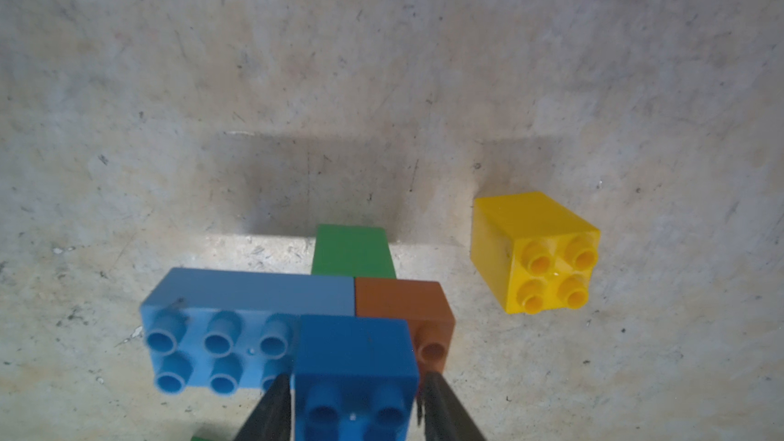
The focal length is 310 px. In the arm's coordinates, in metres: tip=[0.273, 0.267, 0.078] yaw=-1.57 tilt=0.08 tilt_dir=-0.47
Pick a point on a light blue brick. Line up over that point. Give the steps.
Light blue brick: at (221, 319)
Where the gripper would land: (363, 380)
Gap right in the image ≈ -0.043 m
Gap up in the image ≈ 0.018 m
Image right, in the arm's axes = (cos(yaw), sin(yaw)) = (cos(-1.57), sin(-1.57)) = (0.001, -1.000)
Image up, in the arm's axes = (-sin(yaw), cos(yaw)) = (1.000, 0.001)
Move = gap right × image right + gap up × image up = -0.043 × (0.001, -1.000) + 0.018 × (1.000, 0.001) = (0.018, 0.043) m
Goal = tip + move = (0.273, 0.267) + (0.018, 0.043) = (0.291, 0.310) m
Length of the move = √(0.018² + 0.043²) = 0.047 m
Lined up to begin with (within 0.02 m)? 0.047 ≥ 0.02, so no
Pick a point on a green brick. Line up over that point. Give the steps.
Green brick: at (353, 252)
Where the gripper would land: (363, 380)
Gap right in the image ≈ -0.003 m
Gap up in the image ≈ 0.017 m
Image right, in the arm's axes = (cos(yaw), sin(yaw)) = (cos(-1.57), sin(-1.57)) = (0.001, -1.000)
Image up, in the arm's axes = (-sin(yaw), cos(yaw)) = (1.000, 0.001)
Move = gap right × image right + gap up × image up = -0.003 × (0.001, -1.000) + 0.017 × (1.000, 0.001) = (0.017, 0.003) m
Goal = tip + move = (0.273, 0.267) + (0.017, 0.003) = (0.290, 0.270) m
Length of the move = √(0.017² + 0.003²) = 0.017 m
Lined up to begin with (within 0.02 m)? 0.017 < 0.02, so yes
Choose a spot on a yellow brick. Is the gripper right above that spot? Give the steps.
Yellow brick: at (533, 242)
Where the gripper would land: (363, 380)
Gap right in the image ≈ 0.062 m
Gap up in the image ≈ 0.029 m
Image right, in the arm's axes = (cos(yaw), sin(yaw)) = (cos(-1.57), sin(-1.57)) = (0.001, -1.000)
Image up, in the arm's axes = (-sin(yaw), cos(yaw)) = (1.000, 0.001)
Move = gap right × image right + gap up × image up = 0.062 × (0.001, -1.000) + 0.029 × (1.000, 0.001) = (0.029, -0.062) m
Goal = tip + move = (0.273, 0.267) + (0.029, -0.062) = (0.302, 0.205) m
Length of the move = √(0.029² + (-0.062)²) = 0.068 m
Lined up (within 0.02 m)? 0.068 ≥ 0.02, so no
